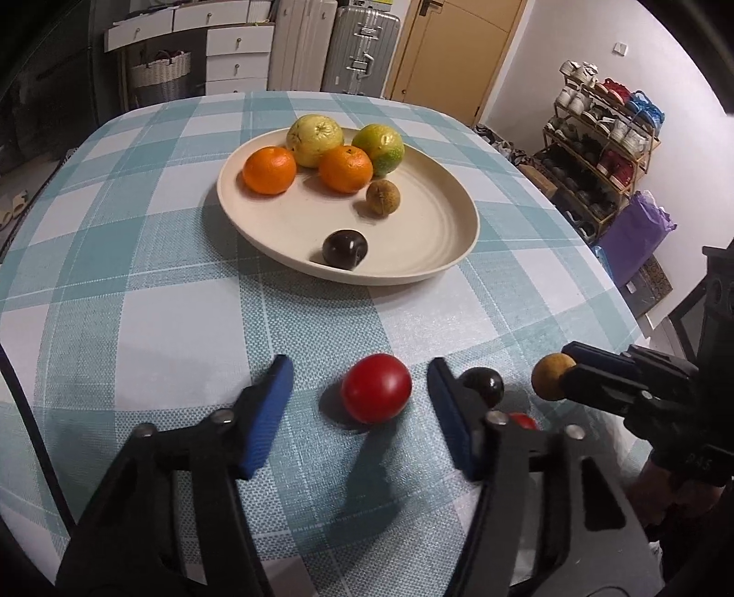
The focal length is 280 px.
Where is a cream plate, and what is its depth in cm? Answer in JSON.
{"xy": [413, 230], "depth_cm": 21.0}
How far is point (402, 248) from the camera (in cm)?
19.5
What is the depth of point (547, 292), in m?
0.213
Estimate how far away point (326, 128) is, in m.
0.203
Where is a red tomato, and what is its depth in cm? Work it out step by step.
Position in the image: (376, 395)
Endpoints: (348, 413), (405, 365)
Size in pixels = sqrt((405 - 348)^2 + (413 - 365)^2) = 75 px
True size: about 3.1 cm
Distance = focal length * true size / size in pixels = 280 * 3.1 / 75 = 11.6 cm
